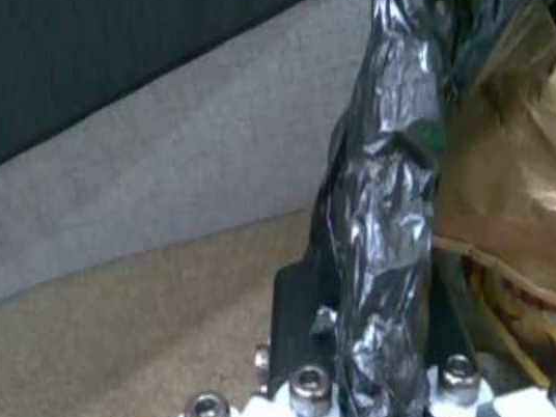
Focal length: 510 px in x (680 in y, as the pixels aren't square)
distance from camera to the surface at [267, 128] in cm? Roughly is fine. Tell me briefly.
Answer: Around 35 cm.
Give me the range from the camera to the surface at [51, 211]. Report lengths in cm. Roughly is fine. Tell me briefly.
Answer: Depth: 35 cm.
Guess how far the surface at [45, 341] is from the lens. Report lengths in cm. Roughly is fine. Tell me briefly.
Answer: Somewhere near 38 cm.
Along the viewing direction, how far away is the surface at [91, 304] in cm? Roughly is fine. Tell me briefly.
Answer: I'd say 39 cm.
